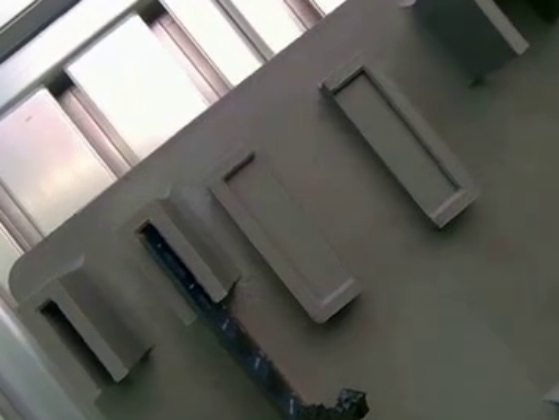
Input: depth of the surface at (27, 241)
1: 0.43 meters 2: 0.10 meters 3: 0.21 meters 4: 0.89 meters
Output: 3
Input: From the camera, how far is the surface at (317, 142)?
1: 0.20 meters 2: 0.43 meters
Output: 1
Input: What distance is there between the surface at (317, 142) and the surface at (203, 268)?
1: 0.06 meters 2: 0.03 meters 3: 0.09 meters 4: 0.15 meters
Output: 1
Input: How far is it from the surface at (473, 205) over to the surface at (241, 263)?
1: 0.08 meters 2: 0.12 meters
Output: 1
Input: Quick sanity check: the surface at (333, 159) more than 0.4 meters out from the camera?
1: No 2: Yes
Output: 1
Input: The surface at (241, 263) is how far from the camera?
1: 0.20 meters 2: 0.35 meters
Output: 1
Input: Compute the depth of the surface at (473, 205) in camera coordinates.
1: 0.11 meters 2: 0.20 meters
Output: 2
